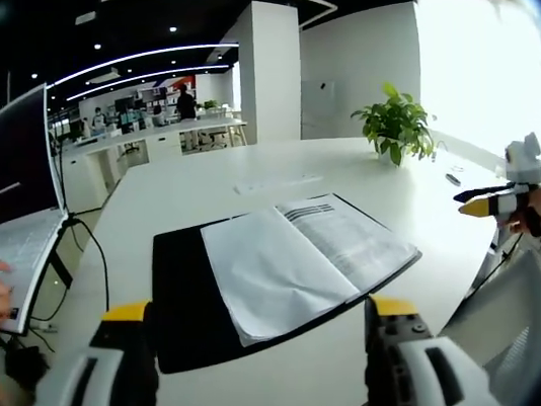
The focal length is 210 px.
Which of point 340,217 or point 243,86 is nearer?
point 340,217

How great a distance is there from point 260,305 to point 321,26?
4.263 metres

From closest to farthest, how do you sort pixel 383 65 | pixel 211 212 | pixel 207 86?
1. pixel 211 212
2. pixel 383 65
3. pixel 207 86

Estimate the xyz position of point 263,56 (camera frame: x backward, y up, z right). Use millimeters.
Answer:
(-2427, 2013, -60)

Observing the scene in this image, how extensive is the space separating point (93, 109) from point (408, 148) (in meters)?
7.544

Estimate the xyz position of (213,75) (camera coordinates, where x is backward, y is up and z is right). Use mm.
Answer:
(-5854, 4151, -1792)

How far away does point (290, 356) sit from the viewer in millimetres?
212

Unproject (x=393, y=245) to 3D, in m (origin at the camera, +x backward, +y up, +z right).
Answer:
(-0.370, -0.083, 0.247)

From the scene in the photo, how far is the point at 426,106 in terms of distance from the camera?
1785 millimetres

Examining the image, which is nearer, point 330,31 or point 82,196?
point 82,196

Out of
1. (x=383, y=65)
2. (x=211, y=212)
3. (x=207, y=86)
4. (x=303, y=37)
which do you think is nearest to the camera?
(x=211, y=212)

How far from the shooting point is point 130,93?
4878mm

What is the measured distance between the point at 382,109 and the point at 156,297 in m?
1.019

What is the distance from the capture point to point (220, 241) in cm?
41.8

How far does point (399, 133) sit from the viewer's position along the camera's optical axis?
723mm

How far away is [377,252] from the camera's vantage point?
1.179 feet

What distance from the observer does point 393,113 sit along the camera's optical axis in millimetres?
766

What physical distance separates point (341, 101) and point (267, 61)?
4.172ft

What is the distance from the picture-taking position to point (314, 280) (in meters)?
0.315

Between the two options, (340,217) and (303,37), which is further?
(303,37)

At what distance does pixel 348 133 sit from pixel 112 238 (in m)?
3.225

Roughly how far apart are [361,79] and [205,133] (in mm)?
3111

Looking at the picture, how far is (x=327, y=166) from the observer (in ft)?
2.752
